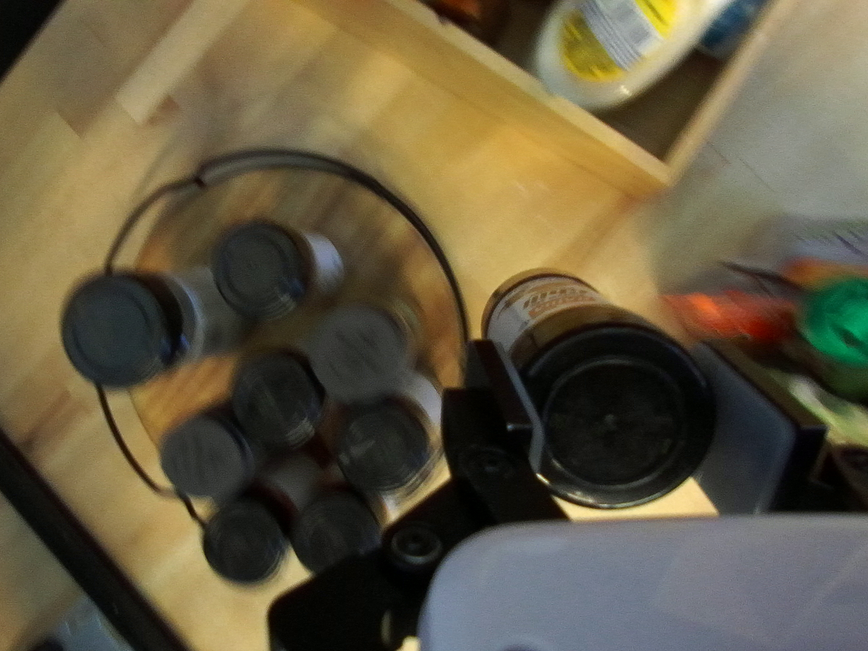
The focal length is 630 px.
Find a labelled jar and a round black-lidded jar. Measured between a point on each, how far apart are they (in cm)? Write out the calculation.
Labelled jar: at (277, 263), depth ≈ 29.2 cm
Round black-lidded jar: at (277, 392), depth ≈ 29.6 cm
Gap in the image plane ≈ 6.0 cm
Depth gap = 29.6 − 29.2 = 0.4 cm
Total distance = √(gap in the image plane² + depth gap²) = √(6.0² + 0.4²) = 6.0 cm
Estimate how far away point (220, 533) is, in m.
0.31
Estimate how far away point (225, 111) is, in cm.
42.6
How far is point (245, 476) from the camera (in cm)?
30.4
